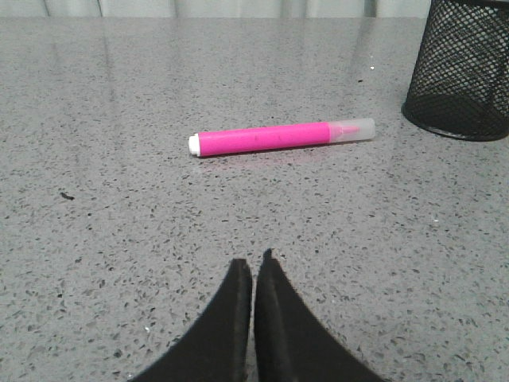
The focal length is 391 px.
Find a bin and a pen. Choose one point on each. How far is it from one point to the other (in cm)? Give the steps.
Bin: pixel (464, 68), depth ~ 26.2 cm
Pen: pixel (278, 137), depth ~ 26.5 cm
Difference across the image ~ 13.0 cm
Depth difference = 26.5 - 26.2 = 0.3 cm
Distance = sqrt(difference across the image**2 + depth difference**2) = sqrt(13.0**2 + 0.3**2) = 13.0 cm
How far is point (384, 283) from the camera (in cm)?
17.8
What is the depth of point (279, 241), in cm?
19.8
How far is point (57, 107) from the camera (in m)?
0.318
